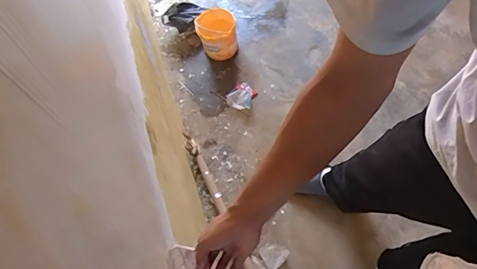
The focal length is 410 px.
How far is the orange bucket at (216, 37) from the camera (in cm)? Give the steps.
Edges: (217, 7), (217, 61)
Real size ≈ 21.6 cm
Size in pixels = 61 − 7 = 54 px
Depth = focal length × real size / size in pixels = 410 × 21.6 / 54 = 164.0 cm
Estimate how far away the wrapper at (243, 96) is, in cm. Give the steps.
Edges: (249, 86), (231, 107)
Real size ≈ 11.2 cm
Size in pixels = √((249 − 231)² + (107 − 86)²) = 28 px
Depth = focal length × real size / size in pixels = 410 × 11.2 / 28 = 164.0 cm
